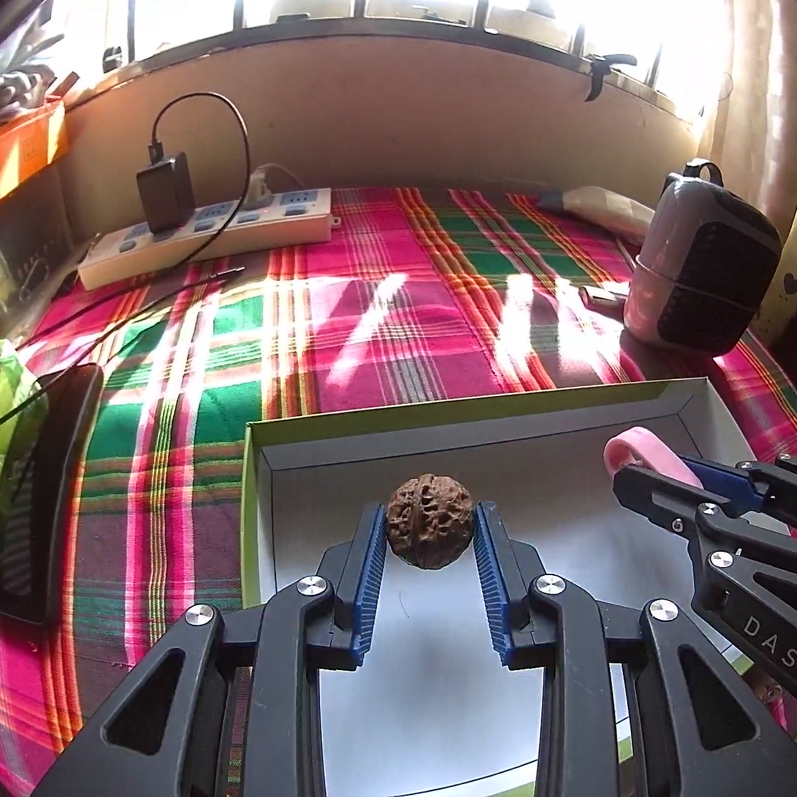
(1) If the brown walnut-like ball @ (430, 513) were nudged slightly rightward in the image, would it get farther sideways from the pink clip @ (635, 446)?
Solution: no
(2) Panning a tight window horizontally from the pink clip @ (635, 446) toward the brown walnut-like ball @ (430, 513): is that a pan to the right or left?
Solution: left
